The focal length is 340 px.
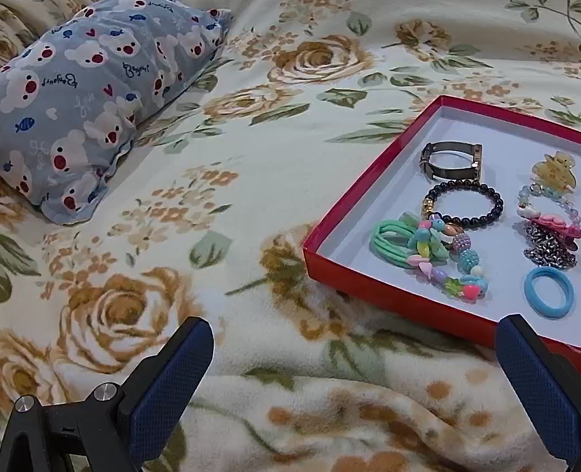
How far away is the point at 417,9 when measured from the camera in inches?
18.80

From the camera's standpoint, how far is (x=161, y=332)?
0.256m

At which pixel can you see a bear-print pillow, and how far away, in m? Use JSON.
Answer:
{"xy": [82, 101], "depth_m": 0.405}

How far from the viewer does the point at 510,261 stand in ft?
0.666

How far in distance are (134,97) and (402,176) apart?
45.0 centimetres

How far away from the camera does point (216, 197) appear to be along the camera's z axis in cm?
35.8

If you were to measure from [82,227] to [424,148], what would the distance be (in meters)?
0.413

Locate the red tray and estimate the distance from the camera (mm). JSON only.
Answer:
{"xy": [460, 327], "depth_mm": 163}

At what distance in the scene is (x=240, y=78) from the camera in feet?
1.958

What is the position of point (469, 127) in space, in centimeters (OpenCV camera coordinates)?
(20.3, -12.6, 34.2)

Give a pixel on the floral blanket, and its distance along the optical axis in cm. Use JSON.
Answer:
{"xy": [293, 424], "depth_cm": 16.3}

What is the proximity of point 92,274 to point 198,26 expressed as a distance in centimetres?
54.1

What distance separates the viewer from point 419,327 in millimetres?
195

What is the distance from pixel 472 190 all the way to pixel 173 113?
1.737ft

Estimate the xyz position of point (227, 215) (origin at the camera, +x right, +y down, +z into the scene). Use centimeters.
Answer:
(-6.2, -2.0, 33.2)

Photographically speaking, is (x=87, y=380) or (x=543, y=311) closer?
(x=543, y=311)

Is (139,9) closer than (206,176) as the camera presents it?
No

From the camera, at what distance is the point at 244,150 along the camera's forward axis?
414 mm

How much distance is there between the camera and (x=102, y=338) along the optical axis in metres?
0.261

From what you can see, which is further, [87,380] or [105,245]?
[105,245]
